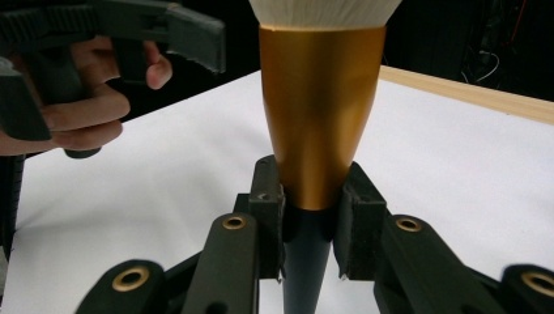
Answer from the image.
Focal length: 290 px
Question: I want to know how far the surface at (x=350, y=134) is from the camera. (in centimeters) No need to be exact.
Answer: About 7cm.

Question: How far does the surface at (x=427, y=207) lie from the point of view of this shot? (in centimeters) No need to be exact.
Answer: About 23cm.

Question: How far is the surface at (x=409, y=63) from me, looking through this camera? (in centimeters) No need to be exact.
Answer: About 130cm.

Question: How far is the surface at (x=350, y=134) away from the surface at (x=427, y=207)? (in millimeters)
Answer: About 205mm.

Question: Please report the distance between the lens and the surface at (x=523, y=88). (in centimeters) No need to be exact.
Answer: About 133cm.

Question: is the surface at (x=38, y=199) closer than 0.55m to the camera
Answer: Yes.

